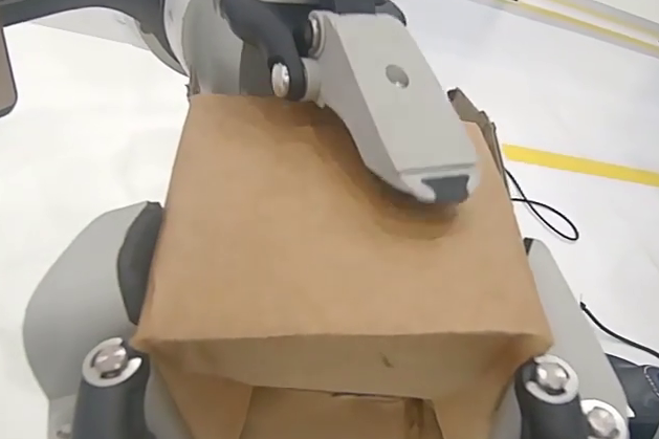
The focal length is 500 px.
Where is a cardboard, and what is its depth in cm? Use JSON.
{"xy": [335, 334], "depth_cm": 9.0}
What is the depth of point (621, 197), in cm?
189.4
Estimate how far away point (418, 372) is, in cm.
10.1
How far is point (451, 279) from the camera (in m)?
0.098
